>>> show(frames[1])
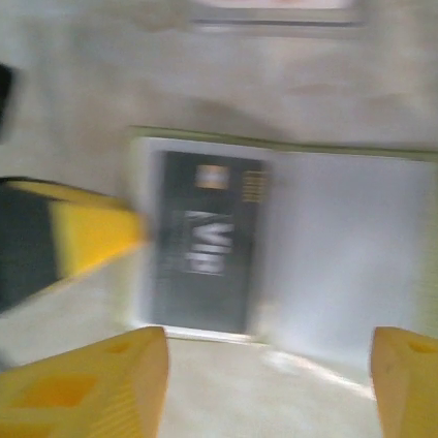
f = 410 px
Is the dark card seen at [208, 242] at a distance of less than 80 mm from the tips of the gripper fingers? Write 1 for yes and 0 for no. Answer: 0
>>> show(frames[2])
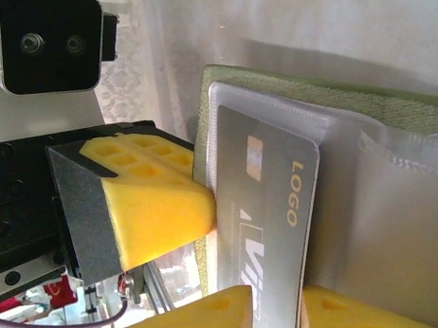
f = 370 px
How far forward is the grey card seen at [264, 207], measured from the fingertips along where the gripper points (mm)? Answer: 24
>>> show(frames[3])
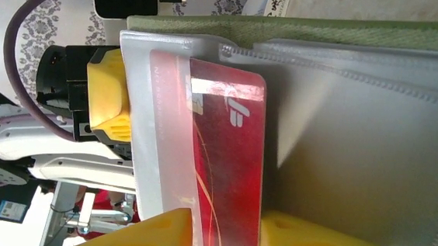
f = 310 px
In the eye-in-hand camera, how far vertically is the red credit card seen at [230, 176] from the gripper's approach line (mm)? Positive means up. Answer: +20
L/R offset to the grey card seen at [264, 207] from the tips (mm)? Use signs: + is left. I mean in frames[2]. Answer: +3
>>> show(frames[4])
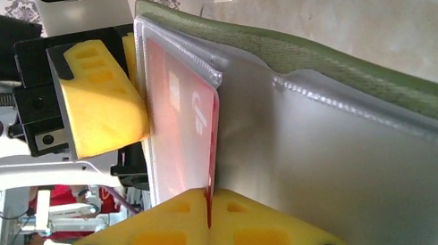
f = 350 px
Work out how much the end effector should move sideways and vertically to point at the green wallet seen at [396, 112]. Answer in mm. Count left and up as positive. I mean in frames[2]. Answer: (-25, +48)
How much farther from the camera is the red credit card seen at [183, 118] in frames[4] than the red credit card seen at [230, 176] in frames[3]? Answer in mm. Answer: 35
